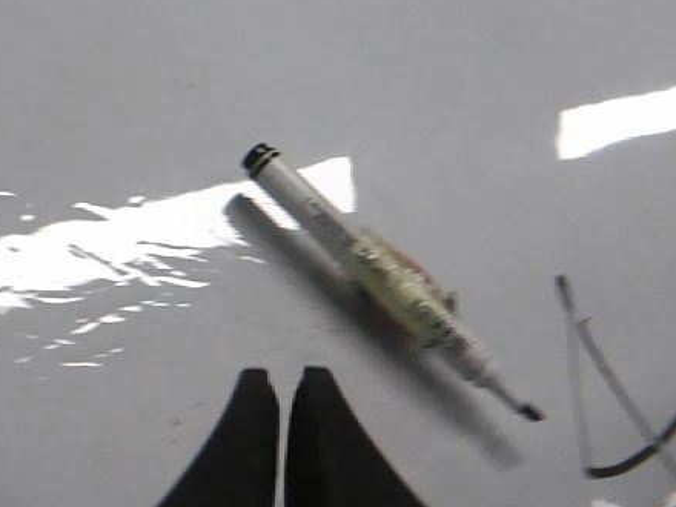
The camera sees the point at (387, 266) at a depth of 27.5cm.
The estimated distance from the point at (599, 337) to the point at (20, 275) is 22.6cm.
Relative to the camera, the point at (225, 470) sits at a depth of 8.4cm.
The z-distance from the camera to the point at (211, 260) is 27.6cm.
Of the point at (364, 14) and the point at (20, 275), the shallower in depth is the point at (20, 275).
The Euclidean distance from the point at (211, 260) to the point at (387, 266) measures 6.5cm.
